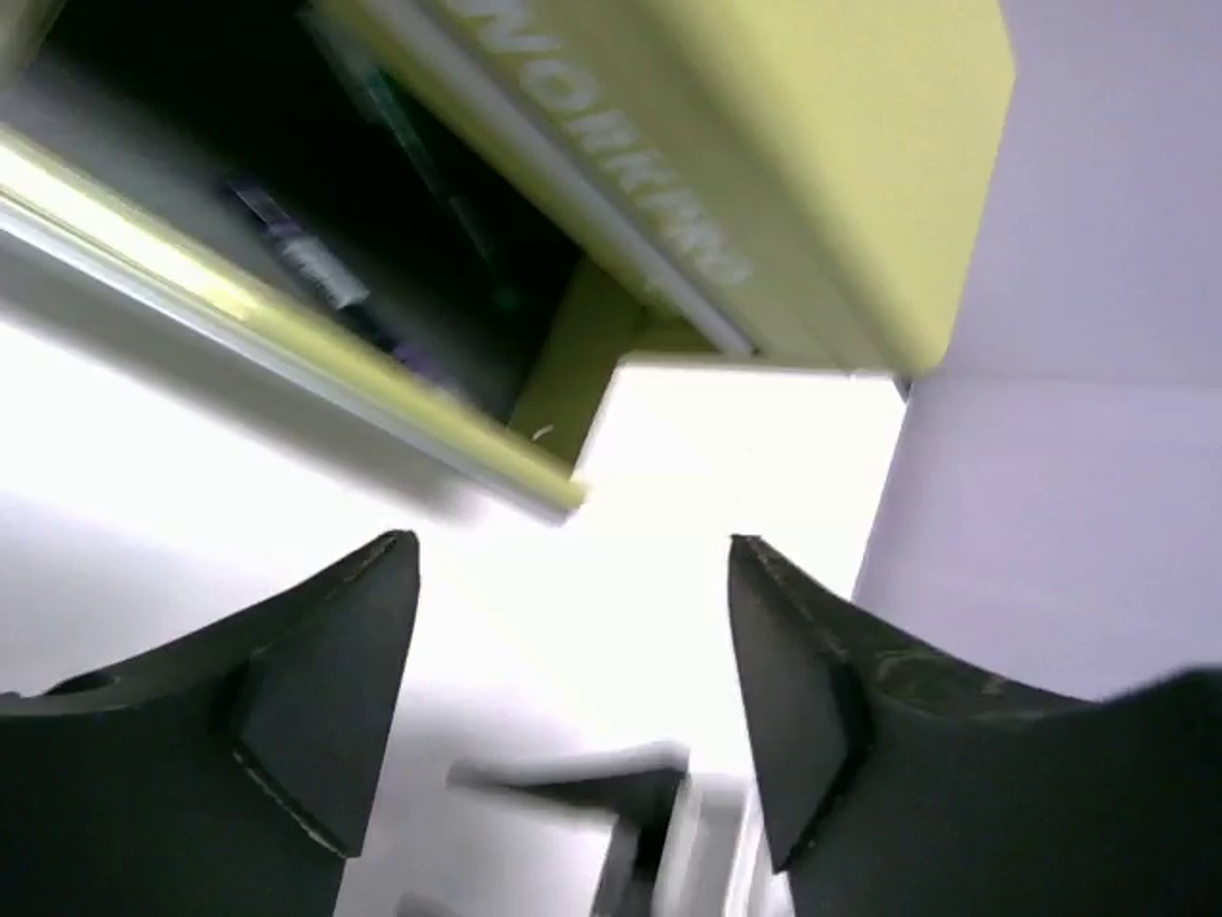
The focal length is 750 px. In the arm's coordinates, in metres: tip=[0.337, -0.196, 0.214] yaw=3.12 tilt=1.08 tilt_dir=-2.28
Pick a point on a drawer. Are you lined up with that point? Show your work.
Drawer: at (134, 132)
Where the gripper would land if lowered vertically: (174, 463)
Gap right in the image ~ -0.007 m
Gap up in the image ~ 0.115 m
Image right, in the arm's axes = (cos(yaw), sin(yaw)) = (cos(3.12), sin(3.12)) = (-1.000, 0.022)
Image up, in the arm's axes = (-sin(yaw), cos(yaw)) = (-0.022, -1.000)
Move = gap right * image right + gap up * image up = -0.007 * (-1.000, 0.022) + 0.115 * (-0.022, -1.000) = (0.004, -0.115) m
Goal = tip + move = (0.337, -0.196) + (0.004, -0.115) = (0.341, -0.311) m
Length of the move = sqrt(0.004**2 + (-0.115)**2) = 0.115 m
Lined up (within 0.02 m)? 0.115 >= 0.02, so no
